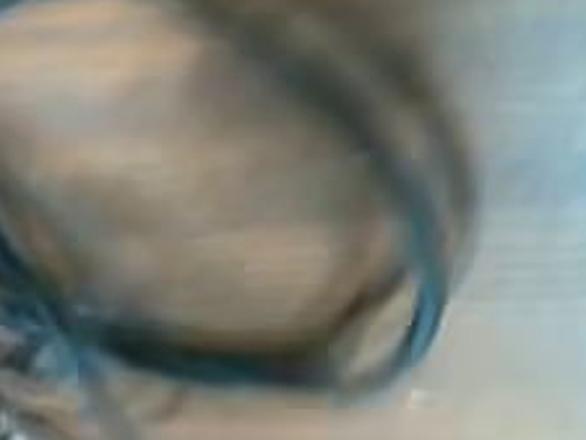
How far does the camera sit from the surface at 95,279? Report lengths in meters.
About 0.193 m.
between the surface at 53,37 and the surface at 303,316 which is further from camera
Looks like the surface at 303,316.
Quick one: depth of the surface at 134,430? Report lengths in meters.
About 0.264 m from the camera.
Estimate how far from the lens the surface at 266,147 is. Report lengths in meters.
Roughly 0.131 m from the viewpoint.
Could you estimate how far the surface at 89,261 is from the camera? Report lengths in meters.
That's 0.187 m.
